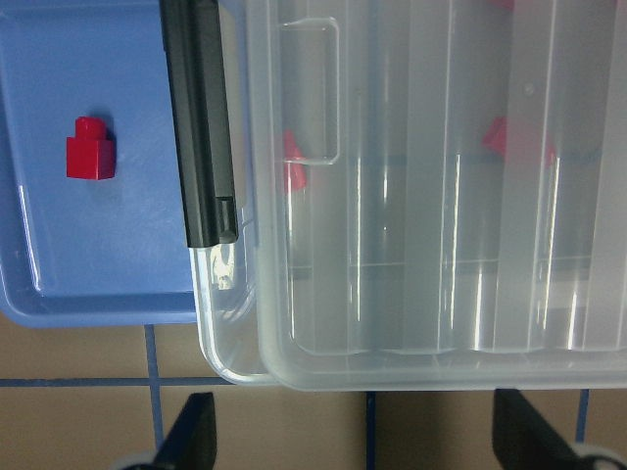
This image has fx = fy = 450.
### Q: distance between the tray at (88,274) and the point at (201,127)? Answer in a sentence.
I get 278 millimetres.

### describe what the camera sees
A clear ribbed plastic container with a black bar on its left side sits next to and over a blue tray holding a small red block, with red pieces visible through the clear plastic and tan tiles below.

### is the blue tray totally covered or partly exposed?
It's partly exposed, with its left side uncovered.

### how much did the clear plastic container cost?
Can't tell from the photo.

